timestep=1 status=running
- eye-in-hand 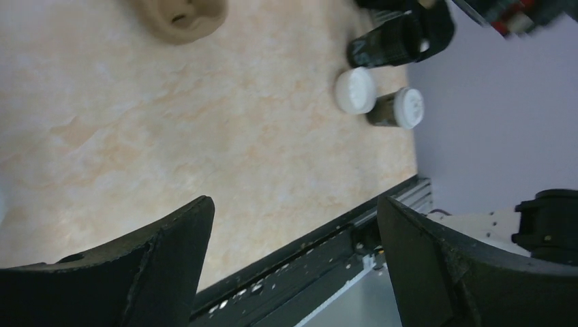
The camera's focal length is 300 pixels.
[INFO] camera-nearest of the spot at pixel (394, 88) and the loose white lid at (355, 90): The loose white lid at (355, 90)
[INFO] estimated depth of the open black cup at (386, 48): 21.7 inches
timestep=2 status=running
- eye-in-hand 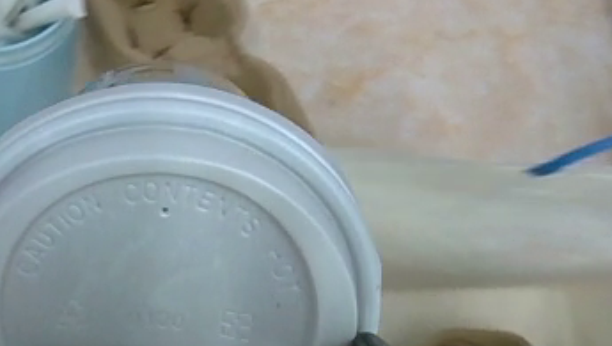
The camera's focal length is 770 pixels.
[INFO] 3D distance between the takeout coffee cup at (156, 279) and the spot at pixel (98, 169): 0.9 inches
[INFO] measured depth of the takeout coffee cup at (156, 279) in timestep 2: 5.2 inches
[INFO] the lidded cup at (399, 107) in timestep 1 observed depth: 23.8 inches
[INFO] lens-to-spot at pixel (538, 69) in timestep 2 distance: 28.4 inches
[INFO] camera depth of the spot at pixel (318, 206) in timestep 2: 5.4 inches
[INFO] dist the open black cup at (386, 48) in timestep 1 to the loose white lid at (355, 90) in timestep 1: 3.7 inches
